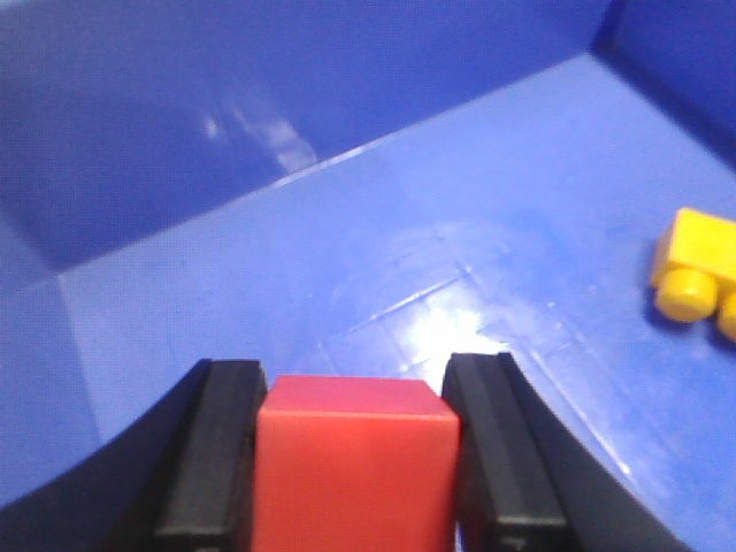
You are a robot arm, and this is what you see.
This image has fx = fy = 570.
- Depth reading at the bin floor at (460, 229) in m? Answer in JSON.
- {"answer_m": 0.355}
- Let me know the depth of pixel (271, 288). Give it in m. Answer in JSON.
- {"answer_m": 0.339}
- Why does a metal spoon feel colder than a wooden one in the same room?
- Metal conducts heat away from your hand faster than wood does.
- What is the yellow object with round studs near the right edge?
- A toy building brick
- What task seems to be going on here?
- A gripper seems to be picking up or placing a red block in a blue bin.
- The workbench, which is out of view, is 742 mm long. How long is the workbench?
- The workbench is 742 mm long.
- What distance is the yellow studded brick at (696, 269) from the camera at in m? Answer in JSON.
- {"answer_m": 0.297}
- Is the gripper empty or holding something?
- Holding something
